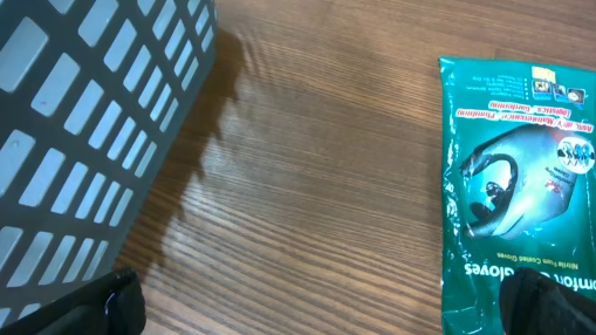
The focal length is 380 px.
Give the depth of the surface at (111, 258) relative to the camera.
about 29.0 centimeters
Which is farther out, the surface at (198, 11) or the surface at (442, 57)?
the surface at (442, 57)
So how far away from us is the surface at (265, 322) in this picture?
about 29.0 centimeters
